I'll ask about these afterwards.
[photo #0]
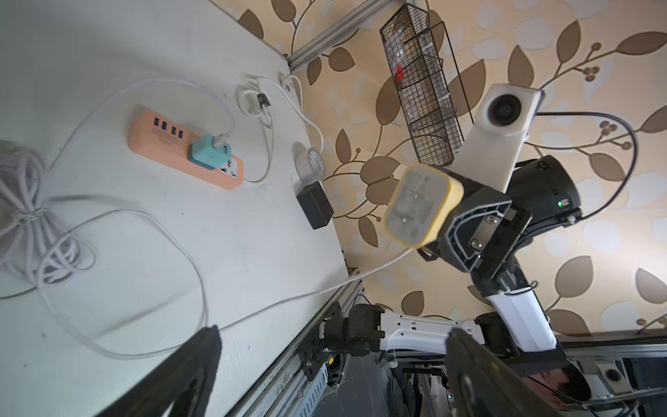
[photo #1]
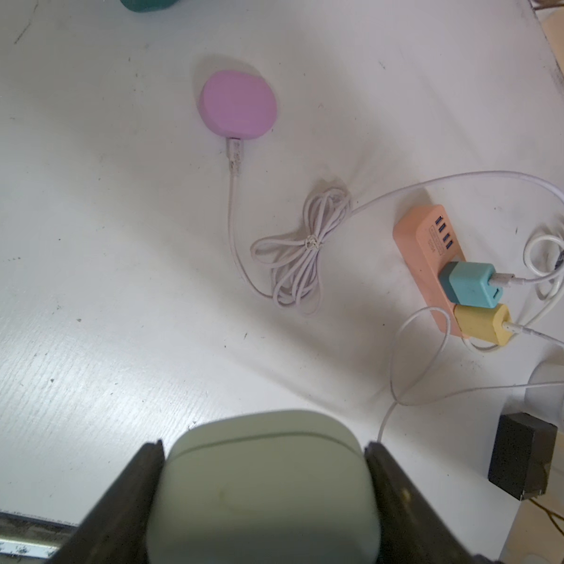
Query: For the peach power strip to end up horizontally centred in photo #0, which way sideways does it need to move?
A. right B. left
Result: A
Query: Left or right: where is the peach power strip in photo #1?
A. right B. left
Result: A
